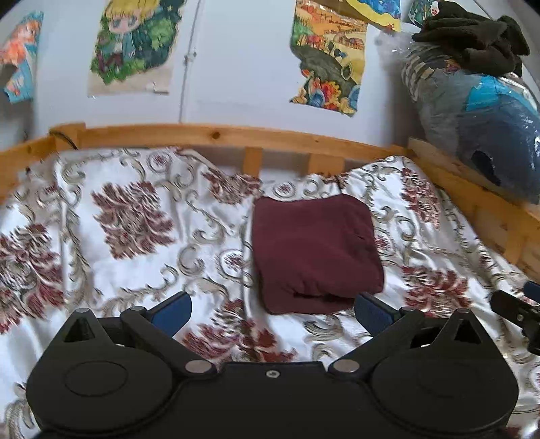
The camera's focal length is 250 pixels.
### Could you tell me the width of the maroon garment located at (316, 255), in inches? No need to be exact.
About 8 inches.

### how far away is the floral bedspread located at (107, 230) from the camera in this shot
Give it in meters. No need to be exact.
About 0.34 meters.

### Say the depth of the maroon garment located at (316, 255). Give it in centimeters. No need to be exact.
About 38 centimeters.

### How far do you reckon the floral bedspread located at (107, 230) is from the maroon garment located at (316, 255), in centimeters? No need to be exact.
About 33 centimeters.

